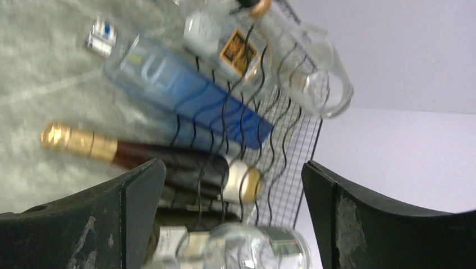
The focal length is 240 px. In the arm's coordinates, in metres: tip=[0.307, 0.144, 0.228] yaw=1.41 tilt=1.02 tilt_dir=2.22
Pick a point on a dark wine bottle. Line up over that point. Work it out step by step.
Dark wine bottle: at (96, 145)
Spot straight below the gripper: (101, 123)
Gap right in the image ≈ -0.023 m
Gap up in the image ≈ -0.016 m
Image right, in the arm's axes = (cos(yaw), sin(yaw)) = (cos(1.41), sin(1.41)) = (0.160, 0.987)
Image up, in the arm's axes = (-sin(yaw), cos(yaw)) = (-0.987, 0.160)
Move = gap right × image right + gap up × image up = -0.023 × (0.160, 0.987) + (-0.016) × (-0.987, 0.160) = (0.012, -0.025) m
New position = tip + move = (0.307, 0.144) + (0.012, -0.025) = (0.319, 0.119) m
Length of the move = √(0.012² + (-0.025)²) = 0.028 m
Lined up to begin with (within 0.02 m)? 0.028 ≥ 0.02, so no
